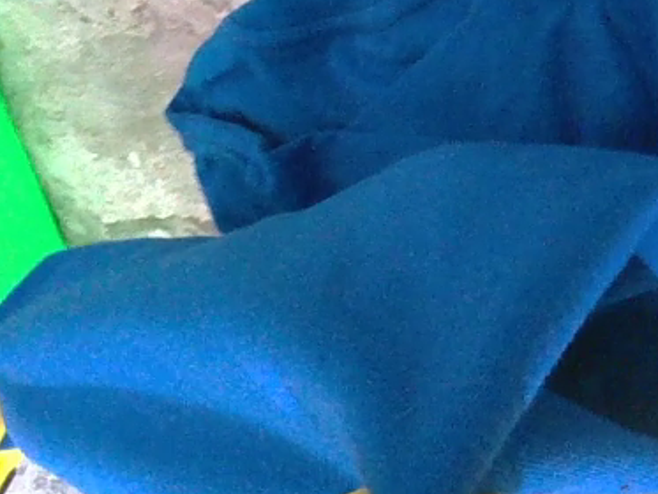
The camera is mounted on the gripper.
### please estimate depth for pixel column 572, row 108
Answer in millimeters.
198 millimeters

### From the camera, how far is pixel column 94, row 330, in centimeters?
18.2 centimeters

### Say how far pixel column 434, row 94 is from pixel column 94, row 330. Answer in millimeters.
131 millimeters

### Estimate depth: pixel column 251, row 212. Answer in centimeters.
31.1 centimeters

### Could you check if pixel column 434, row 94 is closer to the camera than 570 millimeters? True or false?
true

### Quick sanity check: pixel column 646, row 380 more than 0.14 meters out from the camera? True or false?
true

